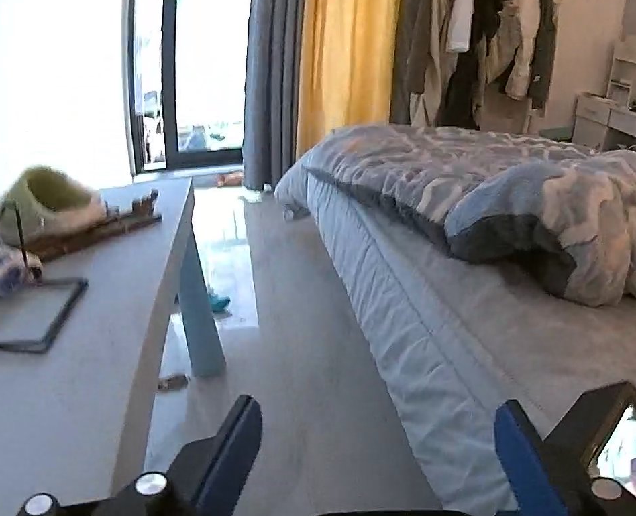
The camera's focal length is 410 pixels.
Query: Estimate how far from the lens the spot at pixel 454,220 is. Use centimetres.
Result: The spot at pixel 454,220 sits about 48.5cm away.
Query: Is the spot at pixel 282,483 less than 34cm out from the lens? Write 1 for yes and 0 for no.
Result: 0
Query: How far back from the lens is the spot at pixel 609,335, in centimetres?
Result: It's about 35.9cm away.
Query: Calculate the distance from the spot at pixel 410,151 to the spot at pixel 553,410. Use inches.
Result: Just about 28.0in.
